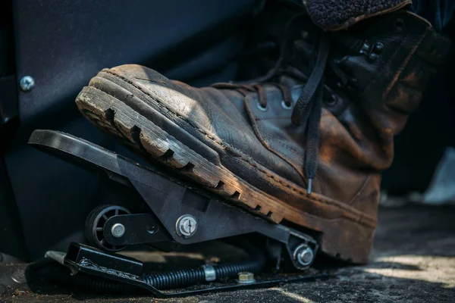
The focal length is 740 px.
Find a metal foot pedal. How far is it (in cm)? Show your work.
Position in the image: (163, 217)
Opposite edges: (29, 142), (311, 262)
Size in pixels = √((311 - 29)² + (262 - 142)²) = 306 px
Physical size ≈ 27.2 cm
Distance from the camera = focal length × physical size / size in pixels = 740 × 27.2 / 306 = 65.8 cm
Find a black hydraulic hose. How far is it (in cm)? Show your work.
Position in the image: (153, 279)
Opposite edges: (28, 281), (260, 270)
Size in pixels = √((260 - 28)² + (281 - 270)²) = 232 px
Physical size ≈ 20.9 cm
Distance from the camera = focal length × physical size / size in pixels = 740 × 20.9 / 232 = 66.7 cm
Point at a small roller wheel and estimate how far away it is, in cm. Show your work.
Position in the image: (99, 226)
Opposite edges: (98, 247), (107, 205)
Size in pixels = √((107 - 98)² + (247 - 205)²) = 43 px
Physical size ≈ 3.7 cm
Distance from the camera = focal length × physical size / size in pixels = 740 × 3.7 / 43 = 63.7 cm
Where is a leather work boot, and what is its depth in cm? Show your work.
Position in the image: (288, 126)
Opposite edges: (97, 126), (418, 101)
Size in pixels = √((418 - 97)² + (126 - 101)²) = 322 px
Physical size ≈ 31.9 cm
Distance from the camera = focal length × physical size / size in pixels = 740 × 31.9 / 322 = 73.3 cm
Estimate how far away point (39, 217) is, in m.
0.74
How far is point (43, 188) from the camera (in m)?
0.74
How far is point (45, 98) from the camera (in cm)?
71.9
